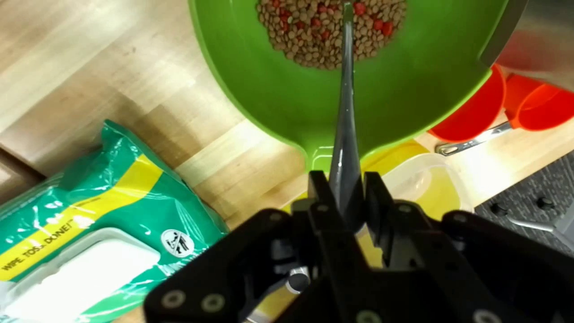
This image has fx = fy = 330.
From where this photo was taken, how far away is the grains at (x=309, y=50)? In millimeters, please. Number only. 243
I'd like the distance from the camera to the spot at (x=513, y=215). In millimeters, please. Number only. 2132
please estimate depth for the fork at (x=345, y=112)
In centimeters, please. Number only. 16.4
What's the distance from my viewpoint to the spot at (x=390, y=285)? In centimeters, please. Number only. 9.0
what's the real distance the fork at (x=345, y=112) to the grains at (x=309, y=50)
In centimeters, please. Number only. 9.8
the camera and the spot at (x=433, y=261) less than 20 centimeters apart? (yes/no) Yes
